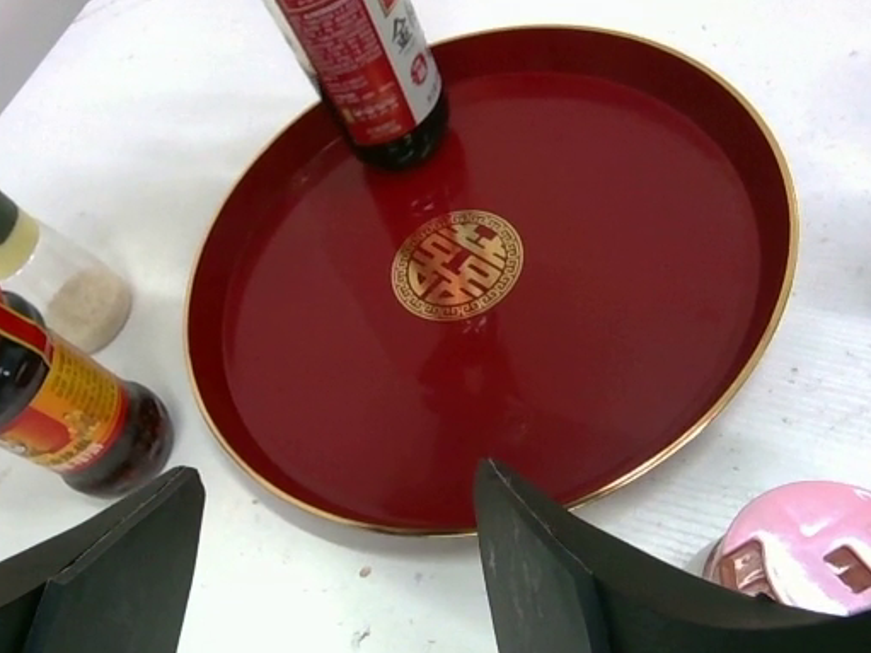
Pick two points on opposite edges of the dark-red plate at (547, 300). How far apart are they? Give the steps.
Actual size ≈ 29.1 cm
Opposite edges: (209, 425), (775, 142)
Size in pixels = √((775 − 209)² + (425 − 142)²) = 633 px
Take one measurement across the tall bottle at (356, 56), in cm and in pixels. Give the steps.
Actual size ≈ 5.7 cm
Opposite edges: (312, 82), (418, 23)
Size in pixels = √((418 − 312)² + (82 − 23)²) = 121 px
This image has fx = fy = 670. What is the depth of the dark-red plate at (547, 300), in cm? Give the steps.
Depth = focal length × actual size / size in pixels = 670 × 29.1 / 633 = 30.8 cm
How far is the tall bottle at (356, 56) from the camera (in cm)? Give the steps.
Depth = focal length × actual size / size in pixels = 670 × 5.7 / 121 = 31.6 cm
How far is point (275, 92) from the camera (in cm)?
48.3
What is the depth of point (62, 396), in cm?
30.0
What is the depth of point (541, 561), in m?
0.094
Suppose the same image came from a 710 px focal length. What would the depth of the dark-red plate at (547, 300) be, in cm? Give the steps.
Depth = focal length × actual size / size in pixels = 710 × 29.1 / 633 = 32.6 cm
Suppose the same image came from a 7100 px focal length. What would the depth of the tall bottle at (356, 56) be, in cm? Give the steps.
Depth = focal length × actual size / size in pixels = 7100 × 5.7 / 121 = 334.5 cm
